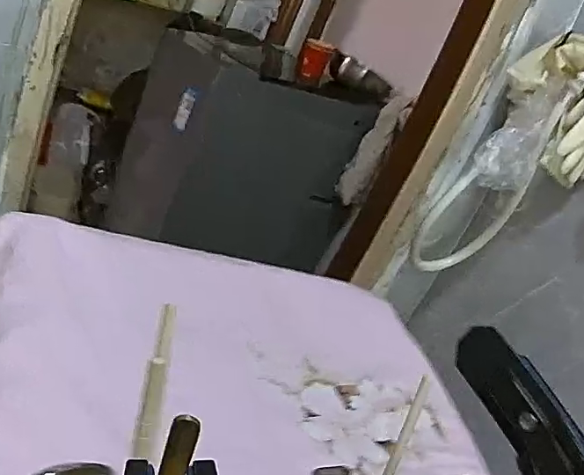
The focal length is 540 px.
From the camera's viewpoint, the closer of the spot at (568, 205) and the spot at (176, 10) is the spot at (568, 205).
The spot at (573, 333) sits 81 cm from the camera.
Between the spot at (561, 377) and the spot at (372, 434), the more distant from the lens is the spot at (561, 377).
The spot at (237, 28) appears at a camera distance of 189 cm.
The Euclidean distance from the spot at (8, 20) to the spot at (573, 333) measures 97 cm.
